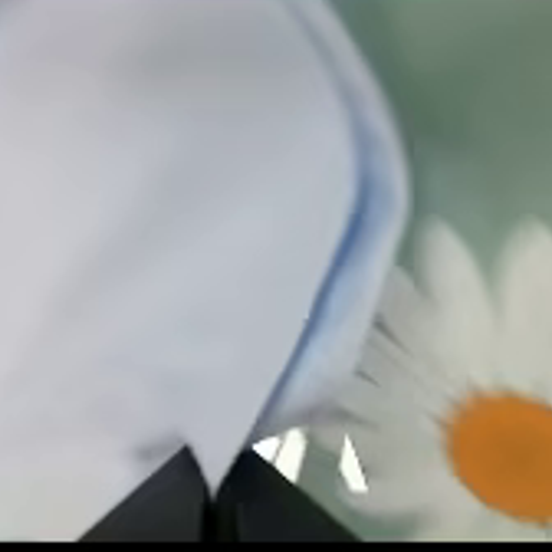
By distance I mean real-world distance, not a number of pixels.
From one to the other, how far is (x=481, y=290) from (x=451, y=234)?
1.6cm

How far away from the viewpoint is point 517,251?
0.17 metres

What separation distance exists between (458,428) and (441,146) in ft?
0.26

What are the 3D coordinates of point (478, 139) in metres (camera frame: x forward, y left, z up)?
(0.164, -0.042, 0.028)

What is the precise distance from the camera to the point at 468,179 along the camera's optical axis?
0.17 m

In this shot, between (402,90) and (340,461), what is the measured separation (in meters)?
0.12

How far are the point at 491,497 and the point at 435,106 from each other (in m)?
0.11

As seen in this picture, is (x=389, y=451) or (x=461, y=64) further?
(x=389, y=451)

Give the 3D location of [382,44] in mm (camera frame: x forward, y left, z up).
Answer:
(167, -23, 50)

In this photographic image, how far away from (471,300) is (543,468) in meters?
0.05

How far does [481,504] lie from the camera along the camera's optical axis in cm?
21.5

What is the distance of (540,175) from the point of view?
0.533 feet

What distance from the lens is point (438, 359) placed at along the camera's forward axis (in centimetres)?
19.9

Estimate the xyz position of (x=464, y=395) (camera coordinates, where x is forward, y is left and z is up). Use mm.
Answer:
(201, -49, -31)

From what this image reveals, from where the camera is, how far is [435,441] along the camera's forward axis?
21.3cm

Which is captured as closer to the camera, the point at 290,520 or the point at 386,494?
the point at 290,520

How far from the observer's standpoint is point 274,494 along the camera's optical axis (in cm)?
15.2

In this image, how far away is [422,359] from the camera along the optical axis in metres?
0.20

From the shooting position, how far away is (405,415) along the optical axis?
214 millimetres

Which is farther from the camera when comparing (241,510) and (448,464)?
(448,464)

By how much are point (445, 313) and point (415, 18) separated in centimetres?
7.1
